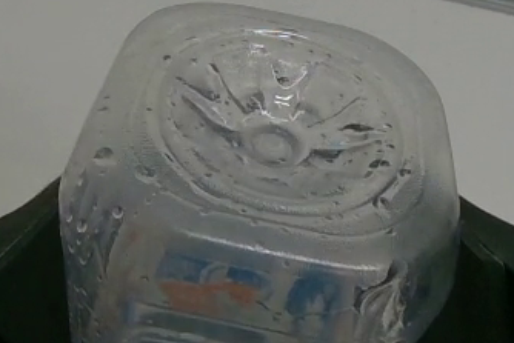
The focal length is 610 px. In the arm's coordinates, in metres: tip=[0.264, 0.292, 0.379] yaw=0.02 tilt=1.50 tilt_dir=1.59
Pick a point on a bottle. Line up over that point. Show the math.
Bottle: pixel (260, 213)
Spot straight below the gripper: (244, 173)
Gap right in the picture ≈ 0.001 m
Gap up in the picture ≈ -0.031 m
Picture right, in the arm's axes = (cos(yaw), sin(yaw)) = (cos(0.02), sin(0.02)) = (1.000, 0.020)
Picture up, in the arm's axes = (-sin(yaw), cos(yaw)) = (-0.020, 1.000)
Move = gap right × picture right + gap up × picture up = 0.001 × (1.000, 0.020) + (-0.031) × (-0.020, 1.000) = (0.002, -0.031) m
New position = tip + move = (0.264, 0.292) + (0.002, -0.031) = (0.266, 0.261) m
Length of the move = √(0.002² + (-0.031)²) = 0.031 m
Lined up to begin with (within 0.02 m)? 0.031 ≥ 0.02, so no
